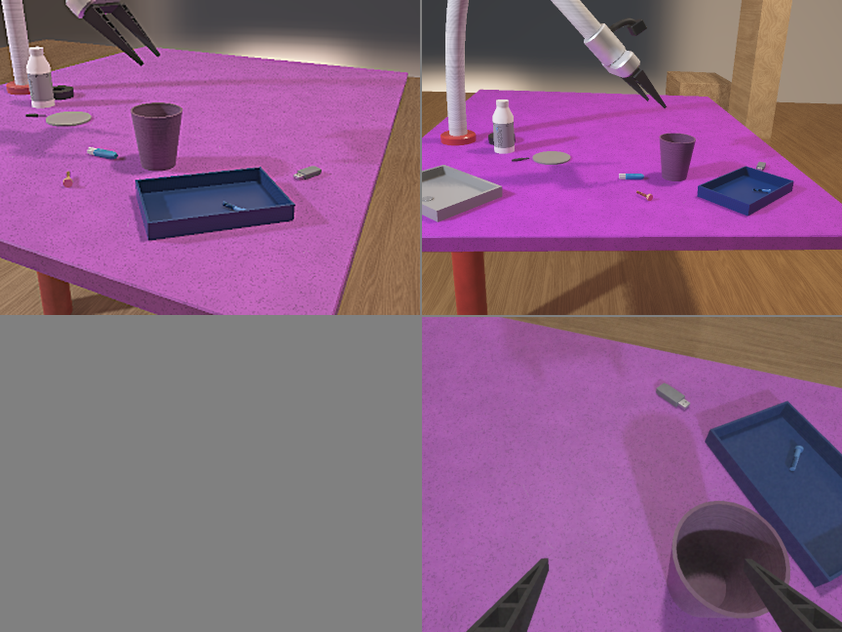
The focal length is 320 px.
Q1. From the camera, how far is the tray at (803,493), in centimetres?
A1. 37.1 cm.

Q2. I need to know which of the plug at (672,396) and the cup at (721,560) is farther from the camera.
A2. The plug.

Q3. How much farther off is the bolt at (796,456) than the point at (595,549), in centimetres?
A3. 6.7 cm.

Q4. How far from the camera would you say the point at (607,613) is, in centimetres?
A4. 29.2 cm.

